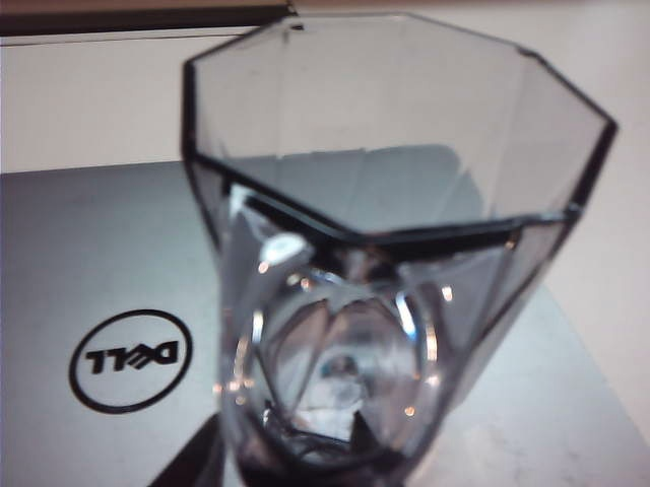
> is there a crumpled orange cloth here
nope
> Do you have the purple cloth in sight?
nope
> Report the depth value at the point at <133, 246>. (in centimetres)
around 19.3 centimeters
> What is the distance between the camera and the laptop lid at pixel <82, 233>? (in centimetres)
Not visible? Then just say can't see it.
around 19.7 centimeters
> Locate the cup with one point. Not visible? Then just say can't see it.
<396, 203>
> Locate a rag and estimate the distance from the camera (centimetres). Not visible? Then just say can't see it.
can't see it
